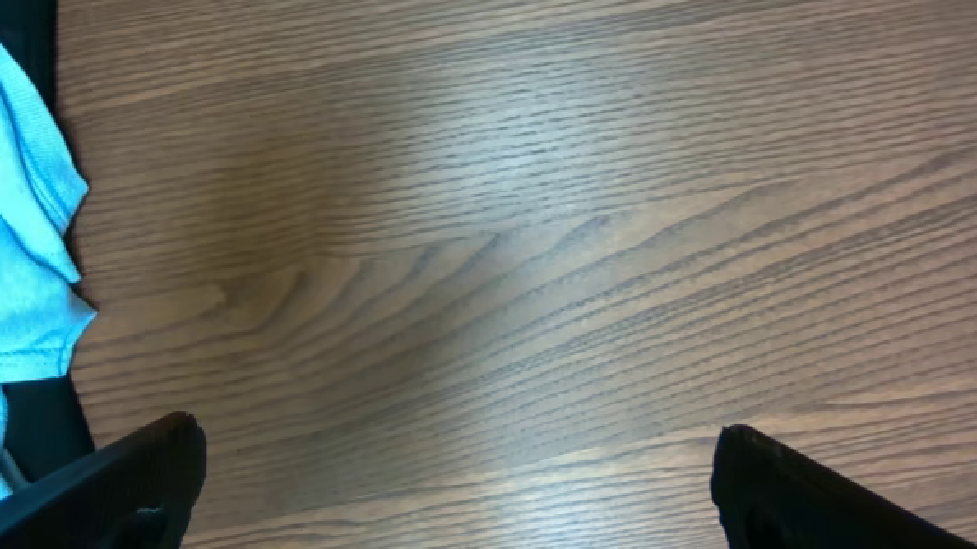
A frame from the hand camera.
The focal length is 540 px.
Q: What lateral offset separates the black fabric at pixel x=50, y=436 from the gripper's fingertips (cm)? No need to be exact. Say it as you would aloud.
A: Left nineteen centimetres
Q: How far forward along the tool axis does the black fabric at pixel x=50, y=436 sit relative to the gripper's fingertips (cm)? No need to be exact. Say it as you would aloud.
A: Eleven centimetres
